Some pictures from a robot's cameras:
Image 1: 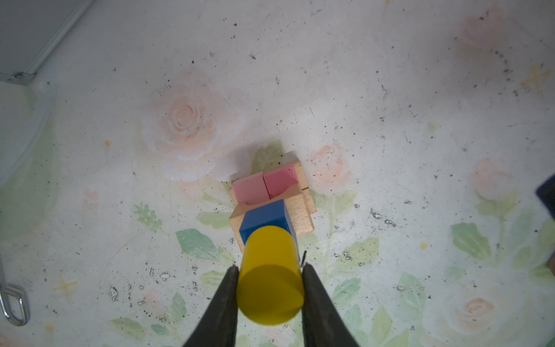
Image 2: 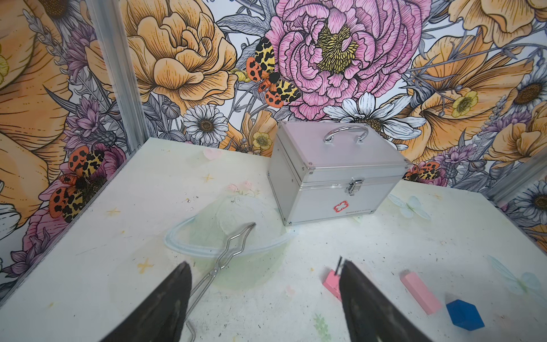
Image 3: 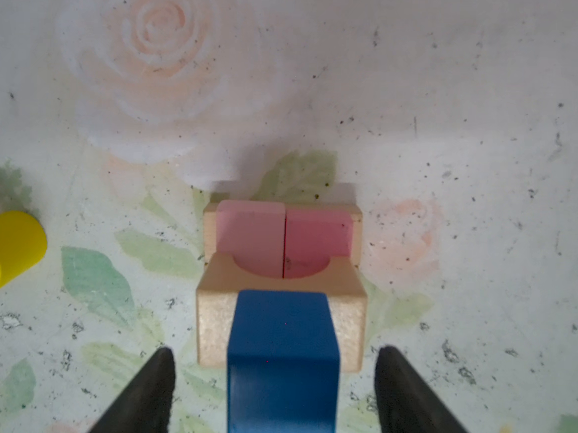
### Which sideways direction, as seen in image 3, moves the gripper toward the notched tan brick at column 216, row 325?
left

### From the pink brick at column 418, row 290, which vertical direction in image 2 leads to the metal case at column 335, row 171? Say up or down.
up

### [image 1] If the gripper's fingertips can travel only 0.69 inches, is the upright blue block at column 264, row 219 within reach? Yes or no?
no

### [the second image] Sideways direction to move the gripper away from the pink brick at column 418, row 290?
left

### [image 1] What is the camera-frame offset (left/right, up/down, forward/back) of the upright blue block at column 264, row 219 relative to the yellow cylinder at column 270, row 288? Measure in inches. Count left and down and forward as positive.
[0.1, -0.7, 1.5]

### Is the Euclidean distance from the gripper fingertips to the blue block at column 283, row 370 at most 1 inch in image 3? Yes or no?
yes

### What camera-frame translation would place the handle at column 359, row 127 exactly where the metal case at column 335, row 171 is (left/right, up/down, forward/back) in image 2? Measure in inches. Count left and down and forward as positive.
[3.1, 3.5, -2.8]

